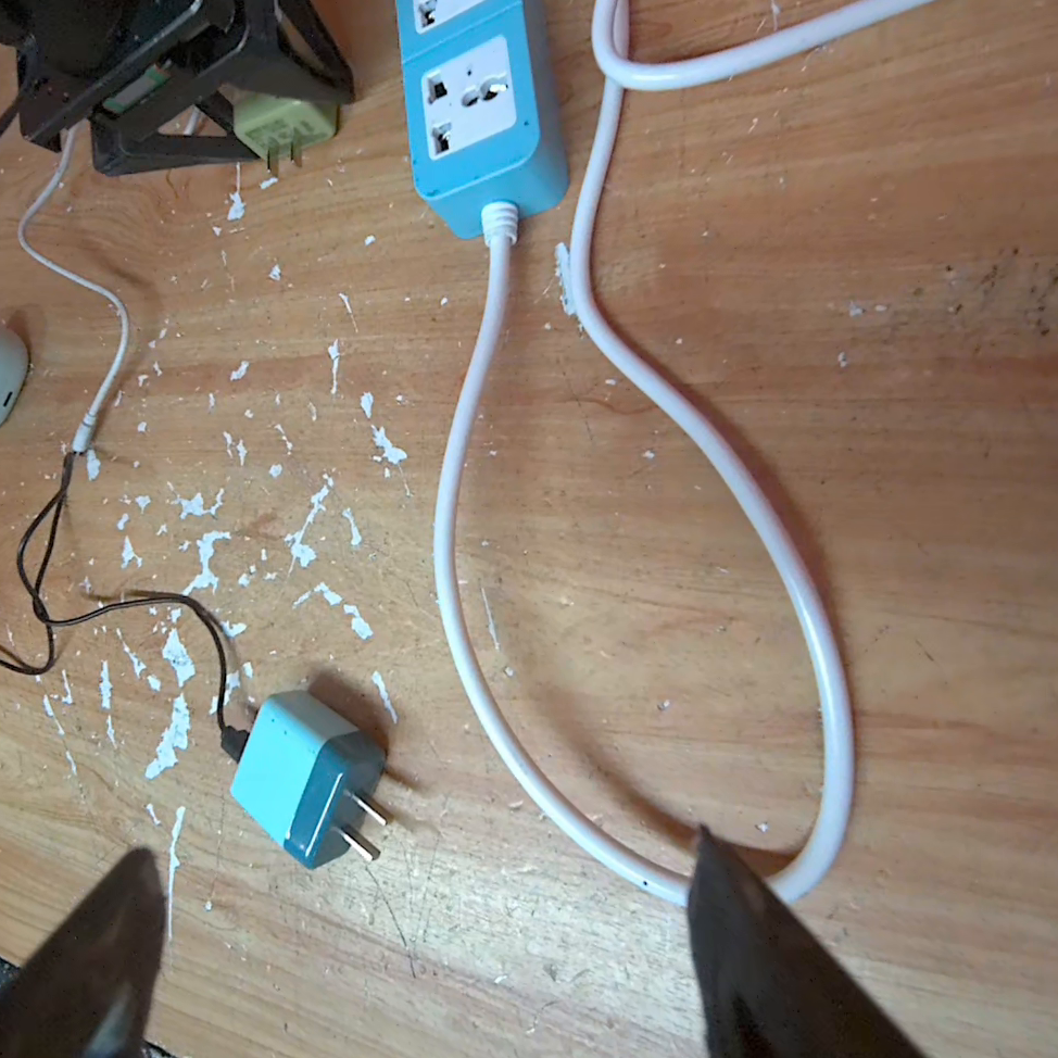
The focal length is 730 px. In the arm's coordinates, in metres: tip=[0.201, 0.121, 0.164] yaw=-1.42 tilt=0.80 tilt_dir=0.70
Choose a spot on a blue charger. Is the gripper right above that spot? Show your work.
Blue charger: pixel (307, 779)
Going straight down, the gripper lands at: (667, 733)
Offset right in the image ~ -0.118 m
Offset up in the image ~ -0.018 m
Image right, in the arm's axes = (cos(yaw), sin(yaw)) = (cos(-1.42), sin(-1.42)) = (0.150, -0.989)
Image up, in the arm's axes = (-sin(yaw), cos(yaw)) = (0.989, 0.150)
Move = offset right * image right + offset up * image up = -0.118 * (0.150, -0.989) + (-0.018) * (0.989, 0.150) = (-0.036, 0.114) m
Target = tip + move = (0.201, 0.121) + (-0.036, 0.114) = (0.165, 0.235) m
Distance to move = sqrt((-0.036)**2 + 0.114**2) = 0.120 m
Lined up (within 0.02 m)? 0.120 >= 0.02, so no
